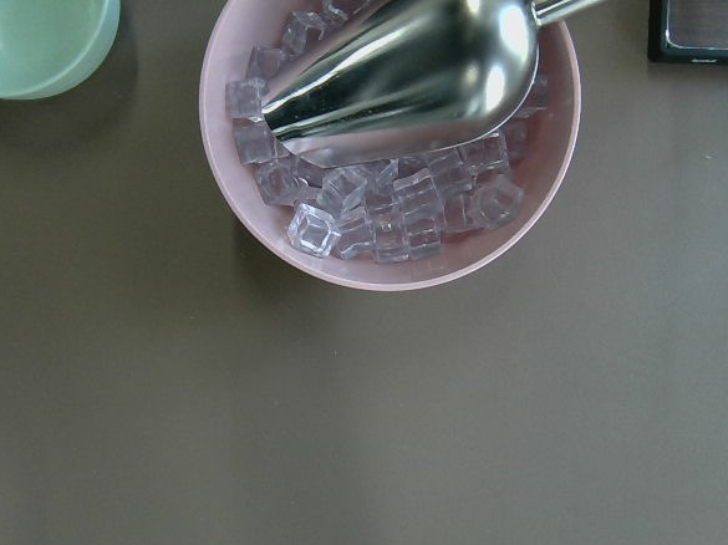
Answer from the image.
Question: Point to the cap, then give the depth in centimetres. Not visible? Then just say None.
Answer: None

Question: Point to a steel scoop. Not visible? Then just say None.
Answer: (406, 69)

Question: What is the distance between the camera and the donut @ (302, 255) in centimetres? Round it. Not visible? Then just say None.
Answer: None

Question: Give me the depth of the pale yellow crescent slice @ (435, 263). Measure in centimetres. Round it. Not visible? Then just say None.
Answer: None

